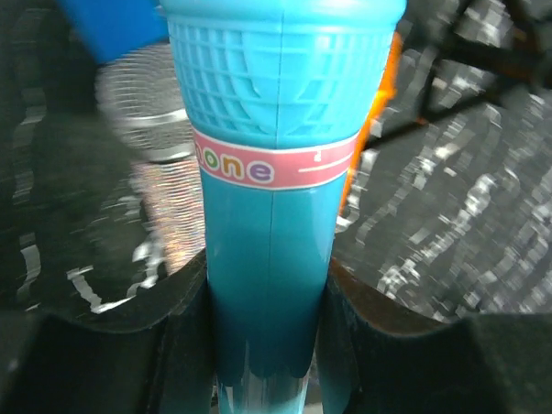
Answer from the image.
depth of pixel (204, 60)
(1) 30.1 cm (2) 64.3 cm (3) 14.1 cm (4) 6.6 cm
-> (4) 6.6 cm
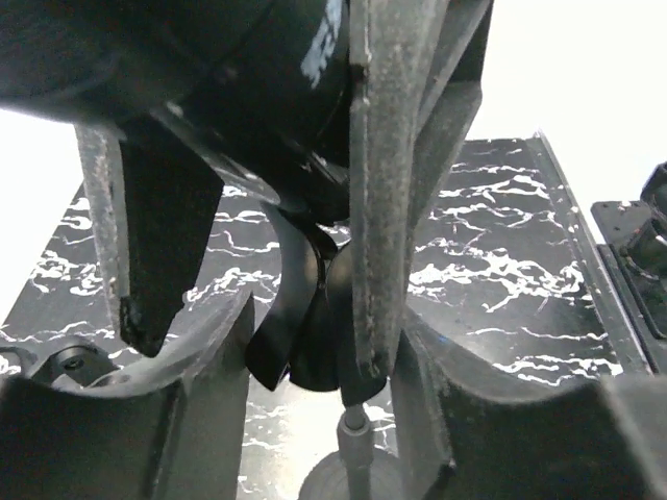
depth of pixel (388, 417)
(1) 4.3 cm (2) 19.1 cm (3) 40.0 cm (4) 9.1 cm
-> (3) 40.0 cm
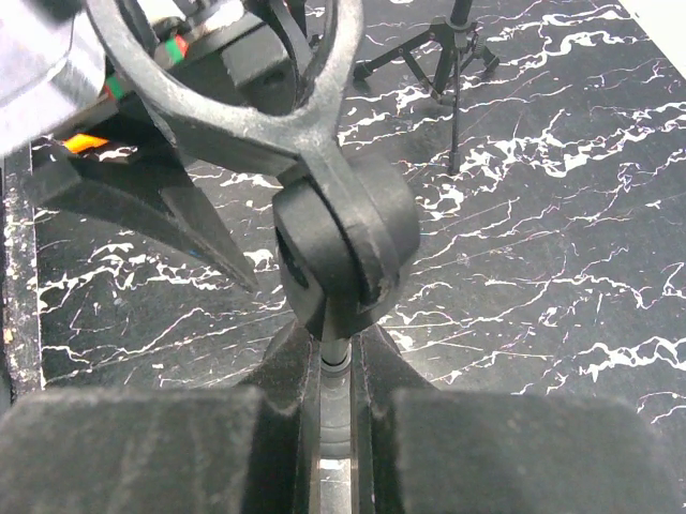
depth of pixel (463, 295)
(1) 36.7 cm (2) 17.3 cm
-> (1) 36.7 cm
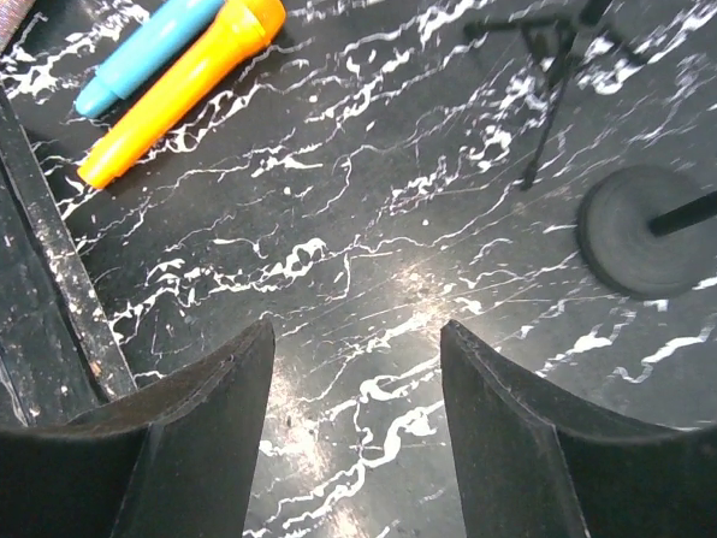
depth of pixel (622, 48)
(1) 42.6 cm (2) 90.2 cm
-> (1) 42.6 cm
